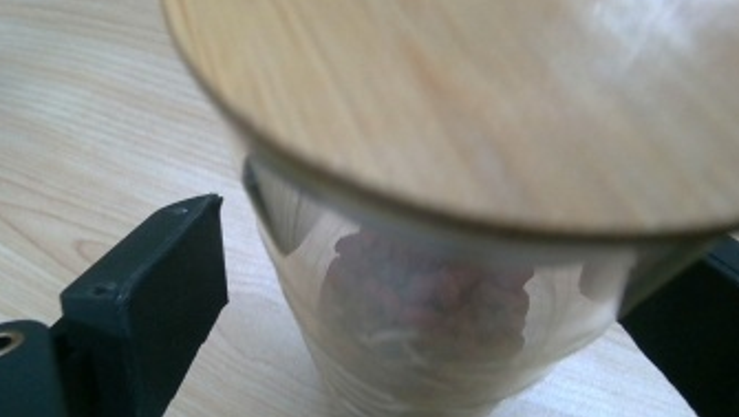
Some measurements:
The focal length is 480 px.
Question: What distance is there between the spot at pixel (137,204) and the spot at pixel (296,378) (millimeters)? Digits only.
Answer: 105

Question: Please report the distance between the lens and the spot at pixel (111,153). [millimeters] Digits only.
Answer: 225

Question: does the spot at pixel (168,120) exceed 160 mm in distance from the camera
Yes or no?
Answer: yes

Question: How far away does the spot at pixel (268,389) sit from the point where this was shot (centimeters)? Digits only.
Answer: 17.1

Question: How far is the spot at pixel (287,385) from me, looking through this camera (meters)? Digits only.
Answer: 0.172

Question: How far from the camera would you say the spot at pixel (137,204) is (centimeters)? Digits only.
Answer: 21.1

